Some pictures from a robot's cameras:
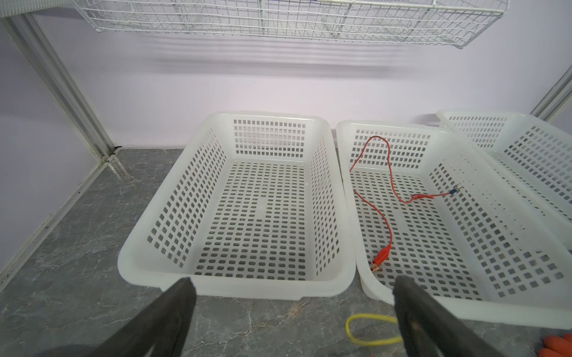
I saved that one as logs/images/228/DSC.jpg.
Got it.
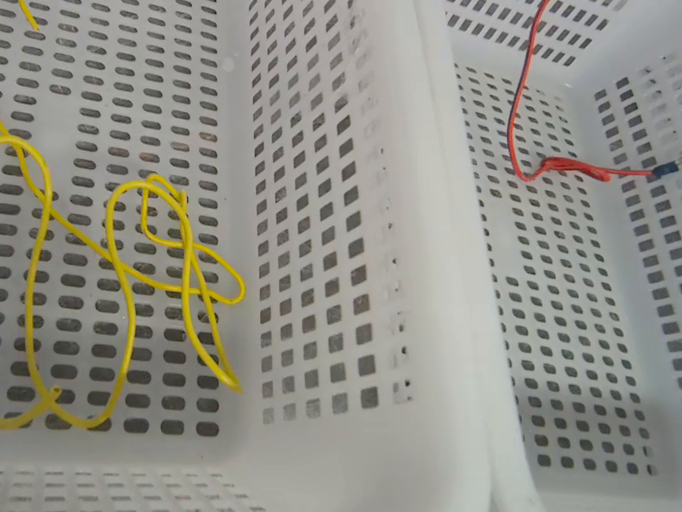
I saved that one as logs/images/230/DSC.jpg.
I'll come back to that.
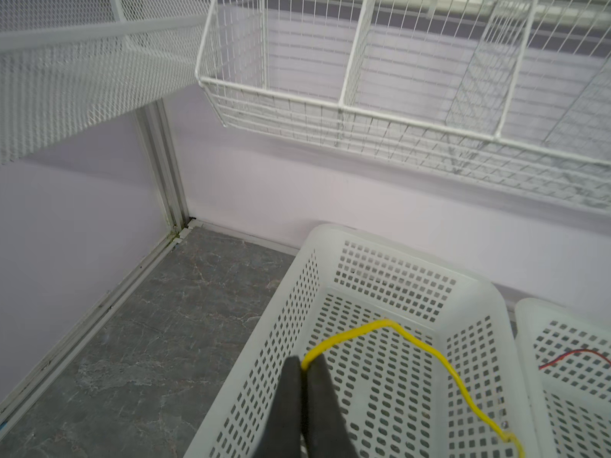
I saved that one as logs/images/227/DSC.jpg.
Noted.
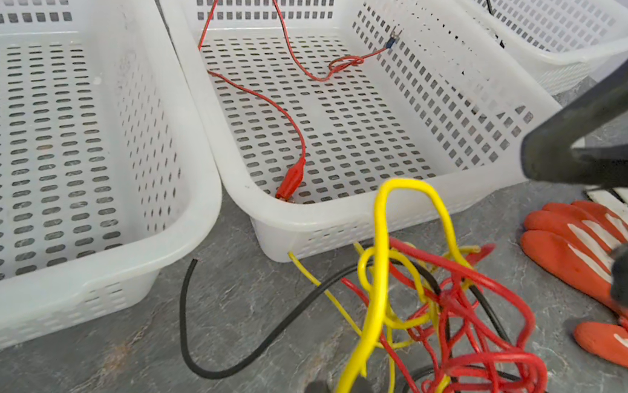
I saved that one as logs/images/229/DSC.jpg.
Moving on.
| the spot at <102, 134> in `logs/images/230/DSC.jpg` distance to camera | 23.8 cm |
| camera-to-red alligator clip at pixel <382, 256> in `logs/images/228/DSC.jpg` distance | 32.4 cm |
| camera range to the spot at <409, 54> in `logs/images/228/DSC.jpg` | 46.1 cm |
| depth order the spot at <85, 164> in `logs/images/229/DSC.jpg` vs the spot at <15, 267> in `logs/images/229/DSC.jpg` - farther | the spot at <85, 164> in `logs/images/229/DSC.jpg` |
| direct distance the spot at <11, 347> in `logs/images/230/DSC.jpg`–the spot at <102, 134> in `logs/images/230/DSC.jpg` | 10.8 cm |
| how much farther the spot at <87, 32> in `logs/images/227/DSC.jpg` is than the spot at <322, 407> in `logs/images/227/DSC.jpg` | 9.4 cm |
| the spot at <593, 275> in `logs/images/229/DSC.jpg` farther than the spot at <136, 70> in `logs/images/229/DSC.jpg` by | 4.7 cm |
